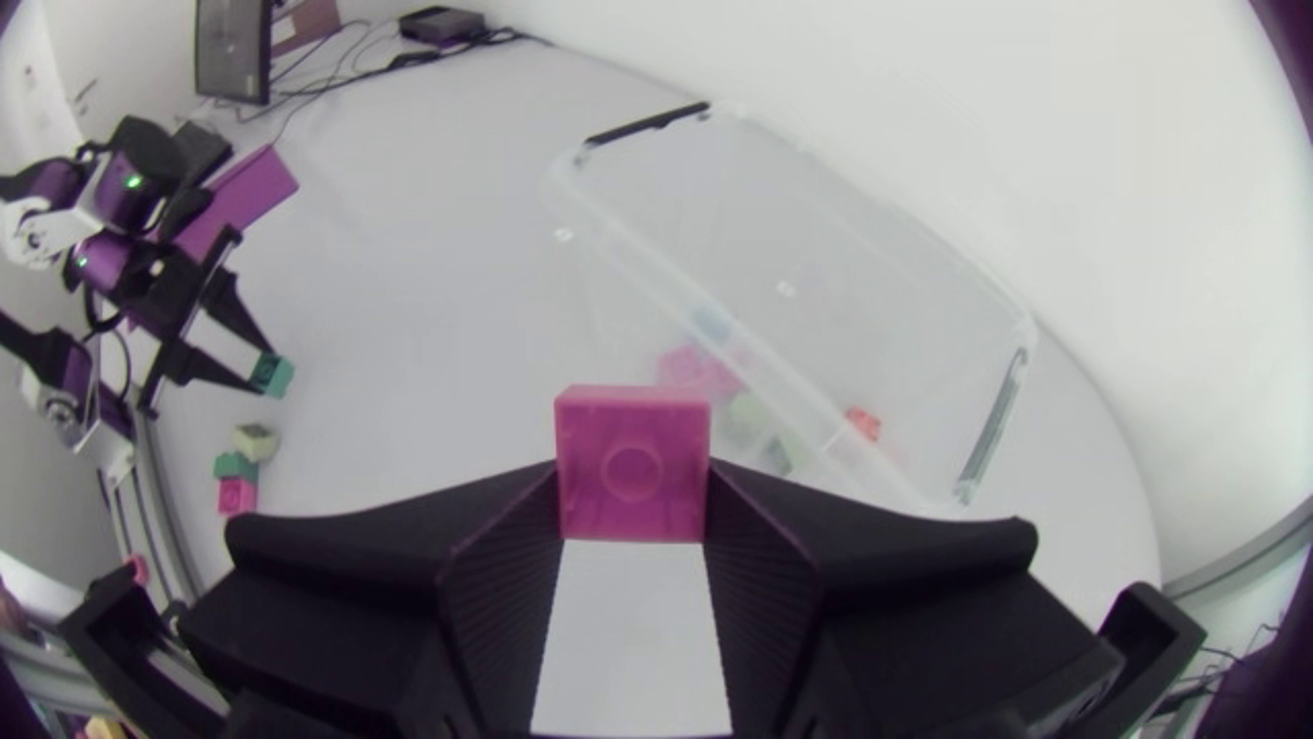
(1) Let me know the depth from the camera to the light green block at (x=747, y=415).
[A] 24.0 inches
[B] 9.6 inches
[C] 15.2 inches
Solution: [B] 9.6 inches
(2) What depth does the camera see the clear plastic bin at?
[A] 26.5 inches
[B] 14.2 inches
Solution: [B] 14.2 inches
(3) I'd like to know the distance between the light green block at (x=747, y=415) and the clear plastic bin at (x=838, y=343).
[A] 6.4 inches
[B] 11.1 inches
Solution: [A] 6.4 inches
